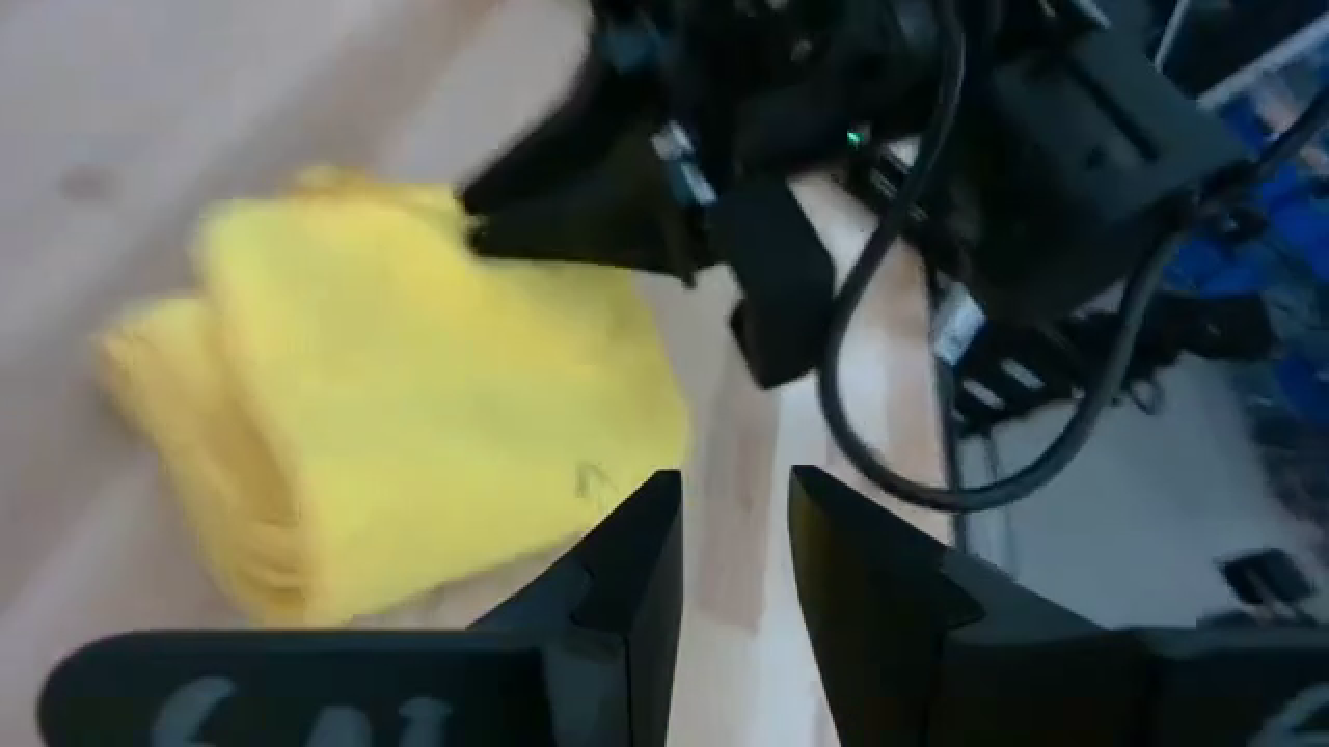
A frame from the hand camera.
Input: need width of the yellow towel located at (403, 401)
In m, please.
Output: 0.16
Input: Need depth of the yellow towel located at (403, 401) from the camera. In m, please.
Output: 0.20
